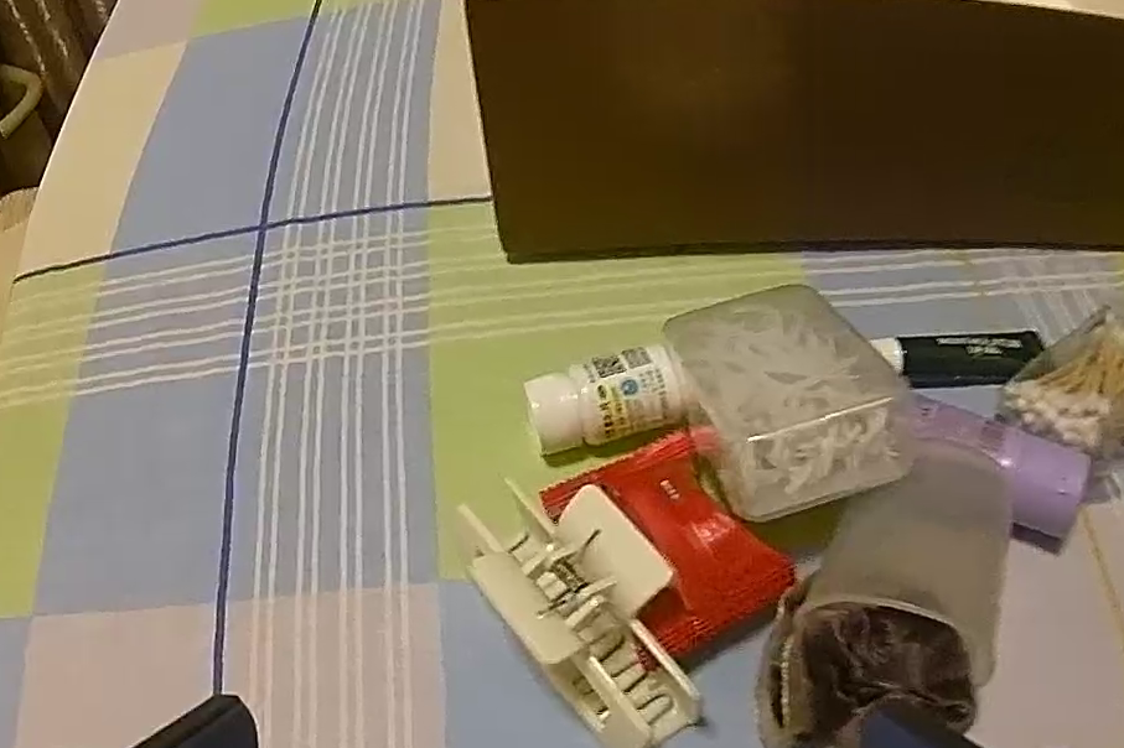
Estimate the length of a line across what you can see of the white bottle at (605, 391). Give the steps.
True size ≈ 2.7 cm
Edge pixels: (596, 357), (618, 440)
Size in pixels = sqrt((618 - 596)^2 + (440 - 357)^2) = 86 px
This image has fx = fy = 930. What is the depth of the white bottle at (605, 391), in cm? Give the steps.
Distance = focal length * true size / size in pixels = 930 * 2.7 / 86 = 29.2 cm
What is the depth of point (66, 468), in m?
0.32
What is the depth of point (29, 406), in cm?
33.2
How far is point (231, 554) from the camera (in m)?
0.29
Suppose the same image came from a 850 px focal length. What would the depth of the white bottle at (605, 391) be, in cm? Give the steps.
Distance = focal length * true size / size in pixels = 850 * 2.7 / 86 = 26.7 cm
